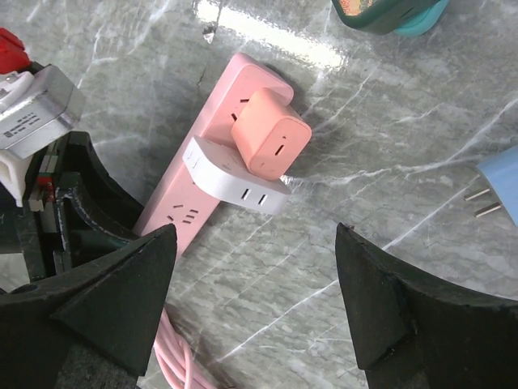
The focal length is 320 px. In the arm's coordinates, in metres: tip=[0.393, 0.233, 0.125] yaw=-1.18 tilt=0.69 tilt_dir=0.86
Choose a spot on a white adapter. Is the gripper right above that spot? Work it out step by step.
White adapter: at (216, 166)
Going straight down, the gripper lands at: (291, 197)
Gap right in the picture ≈ -0.034 m
Gap up in the picture ≈ 0.024 m
Picture right, in the arm's axes = (cos(yaw), sin(yaw)) = (cos(-1.18), sin(-1.18)) = (0.381, -0.925)
Picture up, in the arm's axes = (-sin(yaw), cos(yaw)) = (0.925, 0.381)
Move = gap right × picture right + gap up × picture up = -0.034 × (0.381, -0.925) + 0.024 × (0.925, 0.381) = (0.009, 0.041) m
New position = tip + move = (0.393, 0.233) + (0.009, 0.041) = (0.402, 0.274) m
Distance to move = √(0.009² + 0.041²) = 0.042 m
Lined up (within 0.02 m)? 0.042 ≥ 0.02, so no
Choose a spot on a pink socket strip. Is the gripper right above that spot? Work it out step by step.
Pink socket strip: at (179, 203)
Going straight down, the gripper lands at: (291, 197)
Gap right in the picture ≈ -0.092 m
Gap up in the picture ≈ -0.015 m
Picture right, in the arm's axes = (cos(yaw), sin(yaw)) = (cos(-1.18), sin(-1.18)) = (0.381, -0.925)
Picture up, in the arm's axes = (-sin(yaw), cos(yaw)) = (0.925, 0.381)
Move = gap right × picture right + gap up × picture up = -0.092 × (0.381, -0.925) + (-0.015) × (0.925, 0.381) = (-0.049, 0.079) m
New position = tip + move = (0.393, 0.233) + (-0.049, 0.079) = (0.344, 0.312) m
Distance to move = √((-0.049)² + 0.079²) = 0.093 m
Lined up (within 0.02 m)? 0.093 ≥ 0.02, so no
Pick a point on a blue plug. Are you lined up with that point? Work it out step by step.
Blue plug: at (498, 169)
Going straight down, the gripper lands at: (291, 197)
Gap right in the picture ≈ 0.116 m
Gap up in the picture ≈ 0.020 m
Picture right, in the arm's axes = (cos(yaw), sin(yaw)) = (cos(-1.18), sin(-1.18)) = (0.381, -0.925)
Picture up, in the arm's axes = (-sin(yaw), cos(yaw)) = (0.925, 0.381)
Move = gap right × picture right + gap up × picture up = 0.116 × (0.381, -0.925) + 0.020 × (0.925, 0.381) = (0.063, -0.100) m
New position = tip + move = (0.393, 0.233) + (0.063, -0.100) = (0.456, 0.133) m
Distance to move = √(0.063² + (-0.100)²) = 0.118 m
Lined up (within 0.02 m)? 0.118 ≥ 0.02, so no
